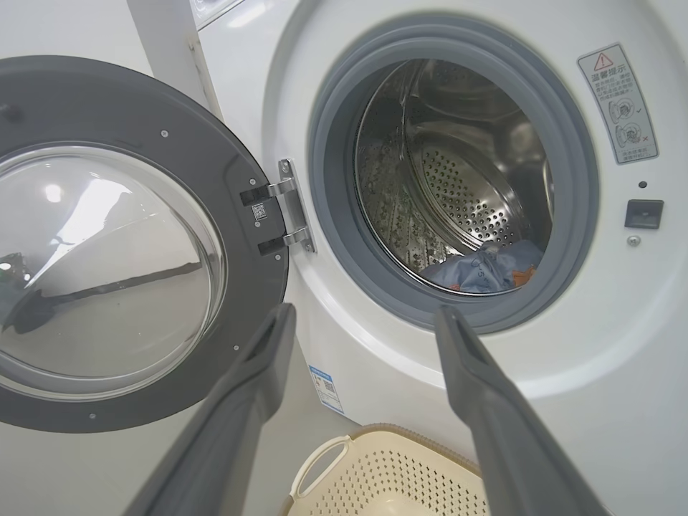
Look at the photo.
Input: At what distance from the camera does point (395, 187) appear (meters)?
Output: 0.685 meters.
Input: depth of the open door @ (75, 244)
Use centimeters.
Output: 36.2 centimeters.
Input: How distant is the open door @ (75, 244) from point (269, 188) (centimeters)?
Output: 22.1 centimeters.
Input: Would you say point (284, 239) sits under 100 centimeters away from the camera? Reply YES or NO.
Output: YES.
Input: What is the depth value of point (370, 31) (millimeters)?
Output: 316 millimeters.
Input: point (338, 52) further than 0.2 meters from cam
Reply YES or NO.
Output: YES.
